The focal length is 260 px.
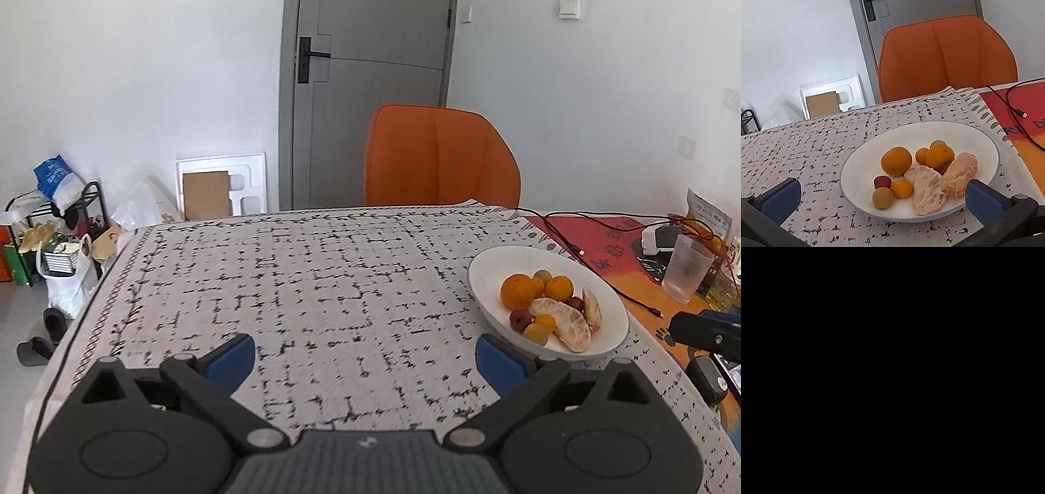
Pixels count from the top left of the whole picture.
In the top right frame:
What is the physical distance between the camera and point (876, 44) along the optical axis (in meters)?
1.726

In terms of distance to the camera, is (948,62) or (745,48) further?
(745,48)

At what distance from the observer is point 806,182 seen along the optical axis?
0.394 metres

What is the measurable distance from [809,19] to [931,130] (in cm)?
157.8

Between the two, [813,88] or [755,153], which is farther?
[813,88]

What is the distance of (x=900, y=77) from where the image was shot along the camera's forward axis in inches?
32.09

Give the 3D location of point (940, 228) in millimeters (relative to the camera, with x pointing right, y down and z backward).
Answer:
(53, 115, -266)

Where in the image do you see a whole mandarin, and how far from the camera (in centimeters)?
(896, 161), 34.6 centimeters

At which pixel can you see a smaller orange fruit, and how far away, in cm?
[922,155], 35.9 cm

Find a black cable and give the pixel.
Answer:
[1043, 148]

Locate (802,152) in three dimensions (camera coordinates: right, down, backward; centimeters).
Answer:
(-17.7, 5.8, -48.4)

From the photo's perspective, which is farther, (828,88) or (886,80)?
(828,88)

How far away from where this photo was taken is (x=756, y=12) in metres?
1.588

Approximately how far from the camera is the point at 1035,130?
0.397 meters

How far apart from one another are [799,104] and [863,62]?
0.598 meters

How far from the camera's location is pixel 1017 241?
5.9 cm

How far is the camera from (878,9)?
162.6cm

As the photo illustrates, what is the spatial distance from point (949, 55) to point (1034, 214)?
0.847 m

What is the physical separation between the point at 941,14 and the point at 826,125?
1.385 metres

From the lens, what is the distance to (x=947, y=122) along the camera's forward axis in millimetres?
400
